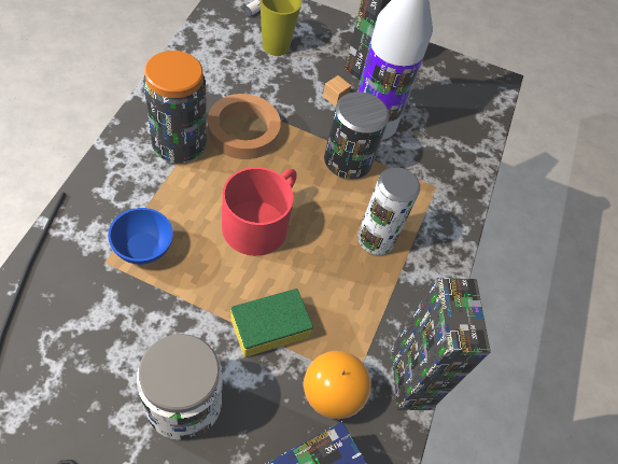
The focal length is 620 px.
> which is nearer, the bowl @ x=140, y=236 or the jar @ x=180, y=385
the jar
> Which of the point at x=458, y=100 and the point at x=319, y=458 is the camera farther from?
the point at x=458, y=100
> Taking the box @ x=439, y=343 as the reference, how far behind it is the point at x=515, y=58 in depth? A rough figure will do.
around 165 cm
> camera to the point at x=437, y=292 longer than camera to the point at x=307, y=69?
no
> Range to the point at x=165, y=83? A rough figure will do.
around 78 cm
> How far back from the lens is the point at x=391, y=197? A rough figure will do.
around 75 cm
> How far would I have to move to get from the box @ x=439, y=343 to the bowl @ x=140, y=236 in a straight line? A rough figure will do.
around 42 cm
> From the point at x=307, y=69, how far is the jar @ x=180, y=385? A rough figure will do.
around 61 cm
